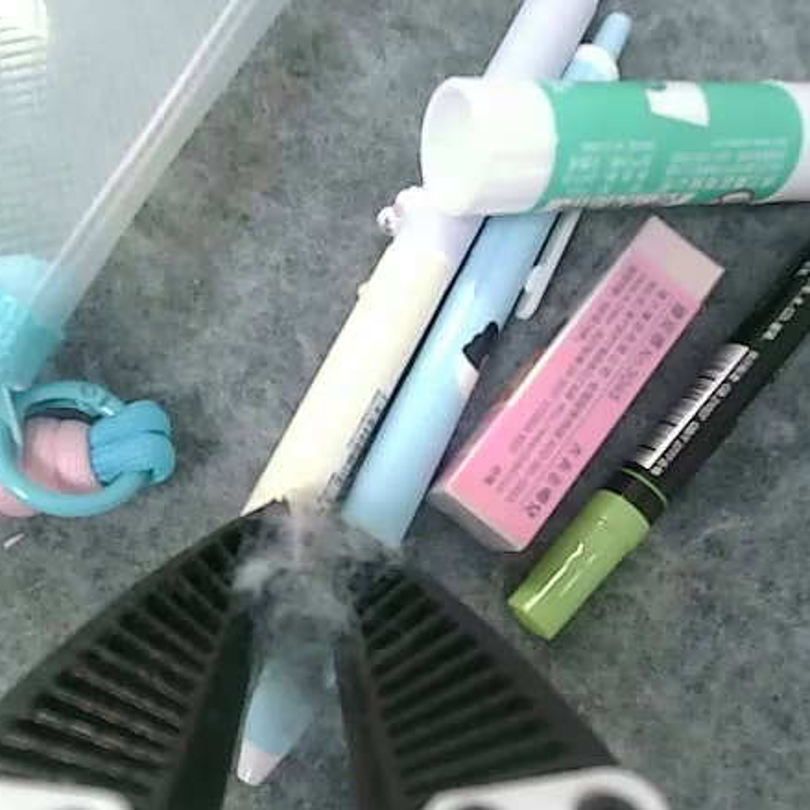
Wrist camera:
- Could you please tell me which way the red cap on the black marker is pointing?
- The black marker's cap is actually green, and it points toward the lower left.
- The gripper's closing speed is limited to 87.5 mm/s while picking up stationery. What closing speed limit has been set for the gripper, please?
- The gripper's closing speed is limited to 87.5 mm/s.
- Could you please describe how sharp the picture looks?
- Somewhat soft and slightly blurry
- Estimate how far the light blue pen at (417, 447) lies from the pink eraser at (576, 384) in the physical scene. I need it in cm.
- 3 cm
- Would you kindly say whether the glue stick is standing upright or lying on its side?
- Lying on its side
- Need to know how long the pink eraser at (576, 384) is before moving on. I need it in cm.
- 6 cm
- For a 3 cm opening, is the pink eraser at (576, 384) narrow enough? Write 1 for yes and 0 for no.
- 1
